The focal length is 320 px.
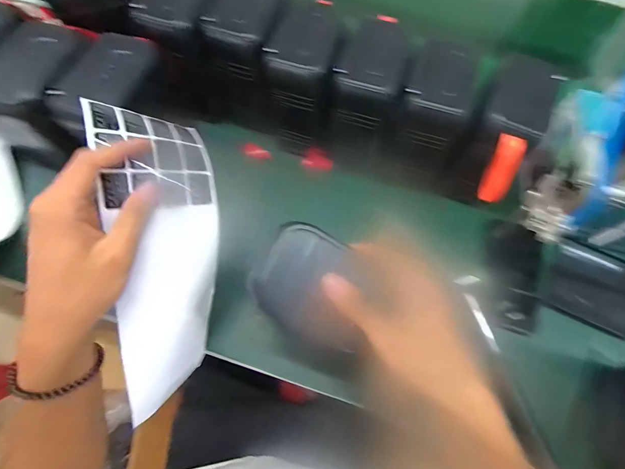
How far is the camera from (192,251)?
30.1cm

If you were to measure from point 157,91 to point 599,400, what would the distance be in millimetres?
624

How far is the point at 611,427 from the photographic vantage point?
1.124ft

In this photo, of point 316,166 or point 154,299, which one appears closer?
point 154,299

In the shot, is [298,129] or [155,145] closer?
[155,145]

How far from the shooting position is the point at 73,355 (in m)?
0.258

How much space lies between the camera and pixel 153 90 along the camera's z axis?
368 mm

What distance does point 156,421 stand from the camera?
2.655 ft

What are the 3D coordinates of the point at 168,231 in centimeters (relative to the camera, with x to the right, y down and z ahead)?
(-12.1, -0.2, 27.7)

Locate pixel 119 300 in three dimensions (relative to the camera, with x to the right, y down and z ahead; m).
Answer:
(-0.158, 0.055, 0.271)

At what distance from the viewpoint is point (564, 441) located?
1.209 feet

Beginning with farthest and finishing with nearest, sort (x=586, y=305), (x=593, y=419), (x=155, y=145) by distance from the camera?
(x=586, y=305) > (x=593, y=419) > (x=155, y=145)

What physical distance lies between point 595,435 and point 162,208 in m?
0.526

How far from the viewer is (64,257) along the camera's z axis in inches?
8.95

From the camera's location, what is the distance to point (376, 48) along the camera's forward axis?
0.363 m

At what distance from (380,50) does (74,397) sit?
0.472 m

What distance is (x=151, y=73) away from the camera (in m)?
0.355

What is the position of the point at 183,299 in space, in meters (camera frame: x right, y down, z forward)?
(-0.123, 0.063, 0.313)

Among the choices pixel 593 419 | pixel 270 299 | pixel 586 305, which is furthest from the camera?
pixel 586 305

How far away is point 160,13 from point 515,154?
1.407ft

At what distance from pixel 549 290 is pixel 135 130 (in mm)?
502

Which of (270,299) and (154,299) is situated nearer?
(270,299)

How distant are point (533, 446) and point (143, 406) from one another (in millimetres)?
413
